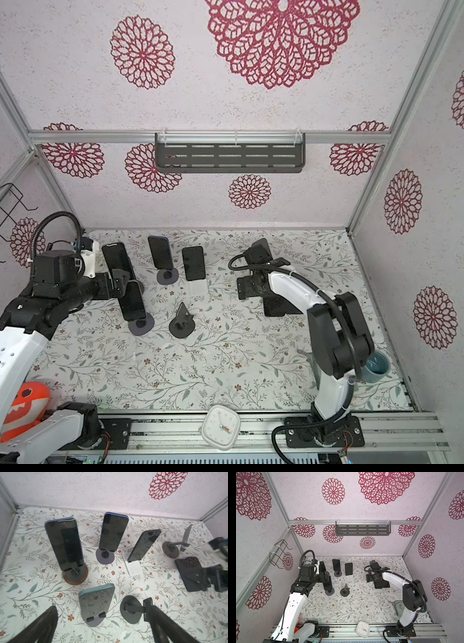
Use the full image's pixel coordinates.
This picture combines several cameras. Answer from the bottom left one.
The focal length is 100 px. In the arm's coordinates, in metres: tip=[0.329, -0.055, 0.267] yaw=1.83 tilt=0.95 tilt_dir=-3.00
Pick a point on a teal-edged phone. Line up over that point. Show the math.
Teal-edged phone: pixel (96, 601)
Going straight down, the gripper lands at: (92, 610)
Gap right in the image ≈ 0.004 m
Gap up in the image ≈ 0.015 m
Image right, in the arm's axes = (cos(yaw), sin(yaw)) = (cos(1.83), sin(1.83)) = (-0.256, 0.967)
Image up, in the arm's axes = (-sin(yaw), cos(yaw)) = (-0.967, -0.256)
Move = gap right × image right + gap up × image up = 0.004 × (-0.256, 0.967) + 0.015 × (-0.967, -0.256) = (-0.016, 0.000) m
Target = tip + move = (0.329, -0.055) + (-0.016, 0.000) = (0.313, -0.055) m
Distance to move = √((-0.016)² + 0.000²) = 0.016 m
Lined up before the move (within 0.02 m)? 0.016 < 0.02, so yes
